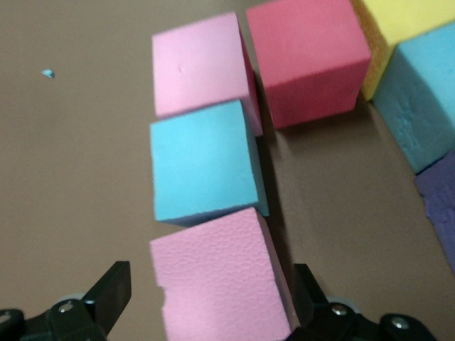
For the jaws to point directly at the light-blue block seen at x=414, y=97, the camera frame direction is up.
The gripper-frame vertical offset from the gripper line to the purple block seen at x=435, y=182 comes out to 58 millimeters up.
To grasp the purple block seen at x=435, y=182, the jaws have to slide right.
Per the wrist feed, pointing the jaws at the pink block seen at x=311, y=46 needs a move up.
In this image, the light-blue block seen at x=414, y=97 sits on the gripper's right.
Laterally, the pink block seen at x=311, y=46 lies away from the gripper tips by 57 millimeters to the right.
